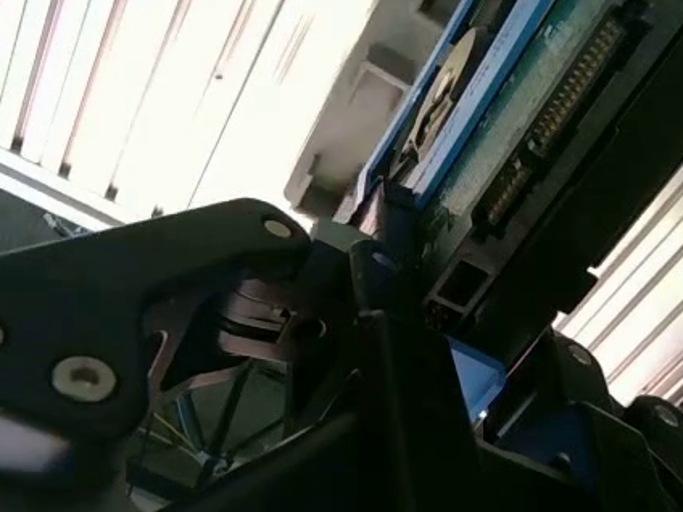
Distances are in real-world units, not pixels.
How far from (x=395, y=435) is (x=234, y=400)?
61.82 inches

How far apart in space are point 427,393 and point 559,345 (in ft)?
0.16

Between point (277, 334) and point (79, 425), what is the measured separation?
5.0 centimetres

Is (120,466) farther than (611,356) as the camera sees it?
No

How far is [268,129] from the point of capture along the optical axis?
0.51 meters

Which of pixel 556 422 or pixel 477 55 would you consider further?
pixel 477 55

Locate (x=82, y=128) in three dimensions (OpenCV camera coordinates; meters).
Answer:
(-0.203, -0.101, 0.532)

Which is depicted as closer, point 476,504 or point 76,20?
point 476,504

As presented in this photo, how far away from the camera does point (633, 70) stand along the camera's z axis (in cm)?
9.8

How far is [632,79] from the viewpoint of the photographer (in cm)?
9.8

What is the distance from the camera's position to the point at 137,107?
1.698ft

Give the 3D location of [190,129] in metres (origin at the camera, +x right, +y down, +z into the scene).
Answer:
(-0.117, -0.099, 0.521)

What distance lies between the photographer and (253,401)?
5.699 ft

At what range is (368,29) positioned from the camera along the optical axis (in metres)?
0.46

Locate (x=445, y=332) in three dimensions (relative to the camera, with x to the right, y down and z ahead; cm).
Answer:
(2.0, 1.5, 12.2)

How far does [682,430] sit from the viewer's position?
0.11 m

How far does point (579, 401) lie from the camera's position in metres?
0.11

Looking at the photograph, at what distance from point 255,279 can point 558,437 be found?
0.06 metres

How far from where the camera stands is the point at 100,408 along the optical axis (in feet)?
0.23

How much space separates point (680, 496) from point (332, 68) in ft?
1.40

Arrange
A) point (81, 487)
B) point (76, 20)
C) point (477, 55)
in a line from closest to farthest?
point (81, 487) → point (477, 55) → point (76, 20)

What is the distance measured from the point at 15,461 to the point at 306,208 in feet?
1.42

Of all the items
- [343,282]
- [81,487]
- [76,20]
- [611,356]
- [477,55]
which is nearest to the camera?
[81,487]
